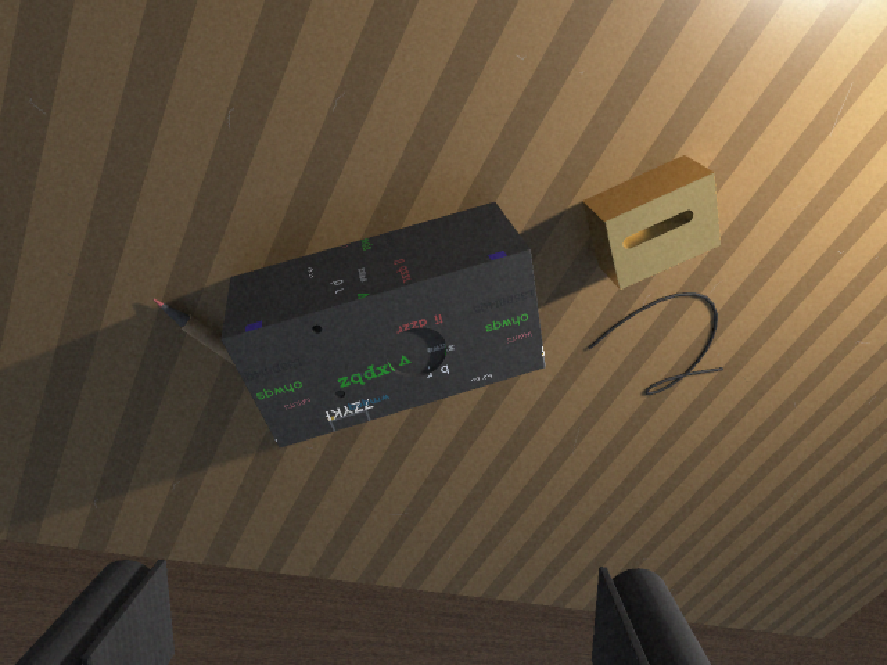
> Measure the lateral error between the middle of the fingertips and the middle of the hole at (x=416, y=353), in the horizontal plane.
146 mm
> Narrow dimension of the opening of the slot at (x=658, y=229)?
11 mm
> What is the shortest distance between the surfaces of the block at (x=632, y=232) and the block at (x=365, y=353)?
67 mm
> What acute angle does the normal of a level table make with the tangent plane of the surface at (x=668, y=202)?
89 deg
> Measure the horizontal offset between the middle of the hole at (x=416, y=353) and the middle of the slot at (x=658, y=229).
195 mm
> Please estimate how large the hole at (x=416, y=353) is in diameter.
41 mm
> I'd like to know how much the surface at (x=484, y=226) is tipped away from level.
90 deg
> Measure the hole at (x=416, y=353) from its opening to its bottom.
4 mm
